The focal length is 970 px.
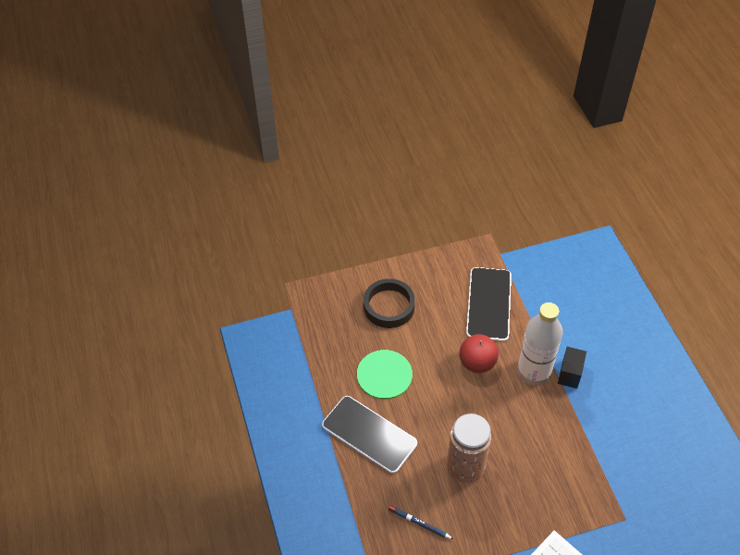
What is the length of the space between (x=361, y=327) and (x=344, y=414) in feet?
0.60

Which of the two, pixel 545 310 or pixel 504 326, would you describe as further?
pixel 504 326

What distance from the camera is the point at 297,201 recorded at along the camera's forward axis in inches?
120.16

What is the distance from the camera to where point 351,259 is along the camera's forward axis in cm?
291.5

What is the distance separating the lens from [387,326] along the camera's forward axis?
5.803ft

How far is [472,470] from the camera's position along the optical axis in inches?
60.97

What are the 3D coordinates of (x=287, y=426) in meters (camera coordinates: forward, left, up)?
(1.657, 0.141, -0.254)

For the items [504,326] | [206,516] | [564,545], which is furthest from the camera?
[206,516]

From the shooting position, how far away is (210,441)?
2563mm

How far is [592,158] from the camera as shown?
124.01 inches

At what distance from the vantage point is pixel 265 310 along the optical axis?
2.81 meters

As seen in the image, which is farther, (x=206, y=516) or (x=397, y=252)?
(x=397, y=252)

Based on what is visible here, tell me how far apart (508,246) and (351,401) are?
4.523 ft

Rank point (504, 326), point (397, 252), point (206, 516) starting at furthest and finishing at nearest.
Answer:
1. point (397, 252)
2. point (206, 516)
3. point (504, 326)

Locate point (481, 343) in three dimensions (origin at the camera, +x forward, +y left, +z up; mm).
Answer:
(1677, -192, -114)

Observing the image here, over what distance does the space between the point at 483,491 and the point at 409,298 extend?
390 mm

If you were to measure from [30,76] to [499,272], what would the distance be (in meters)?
2.23

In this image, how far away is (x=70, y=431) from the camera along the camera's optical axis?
2.58 m

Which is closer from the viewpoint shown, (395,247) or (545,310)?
(545,310)

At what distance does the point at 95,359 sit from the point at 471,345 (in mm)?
1404

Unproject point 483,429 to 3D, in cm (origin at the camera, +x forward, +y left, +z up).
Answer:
(150.4, -17.5, -23.5)

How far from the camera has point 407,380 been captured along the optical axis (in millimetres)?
1702

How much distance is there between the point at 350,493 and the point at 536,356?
1.254 feet
